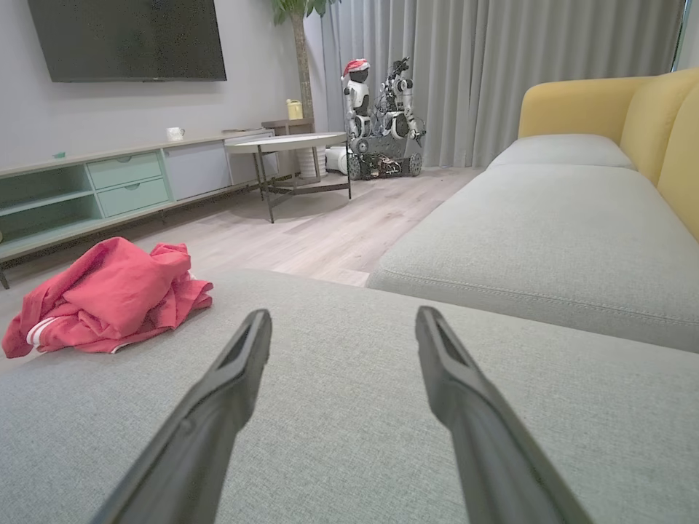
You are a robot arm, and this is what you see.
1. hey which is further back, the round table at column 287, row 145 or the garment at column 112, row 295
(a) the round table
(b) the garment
a
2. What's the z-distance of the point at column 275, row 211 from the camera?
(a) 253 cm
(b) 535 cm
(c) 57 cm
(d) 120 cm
a
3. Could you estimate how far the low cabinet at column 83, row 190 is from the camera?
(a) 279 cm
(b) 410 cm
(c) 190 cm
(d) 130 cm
c
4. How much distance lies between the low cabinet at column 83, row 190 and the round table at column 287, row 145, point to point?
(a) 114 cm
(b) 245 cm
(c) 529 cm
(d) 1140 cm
a
